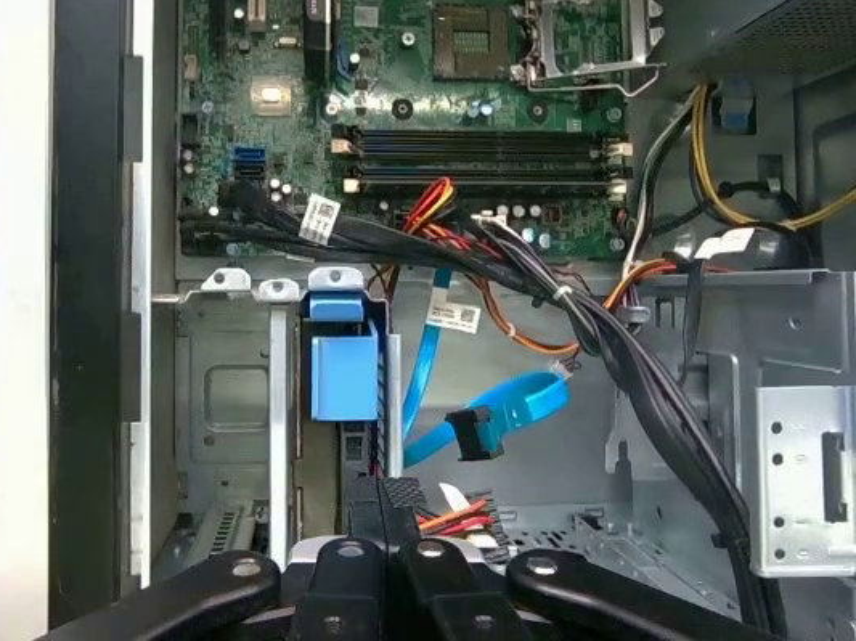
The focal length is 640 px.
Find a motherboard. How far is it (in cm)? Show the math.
Pixel: (469, 65)
Endpoints: (180, 57), (641, 66)
Apparent span = √((641 - 180)² + (66 - 57)²) = 461 px
Real span ≈ 24.1 cm
Depth = focal length × real span / apparent span = 640 × 24.1 / 461 = 33.5 cm
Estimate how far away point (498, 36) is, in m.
0.351
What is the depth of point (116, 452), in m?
0.181
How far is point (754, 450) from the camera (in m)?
0.205
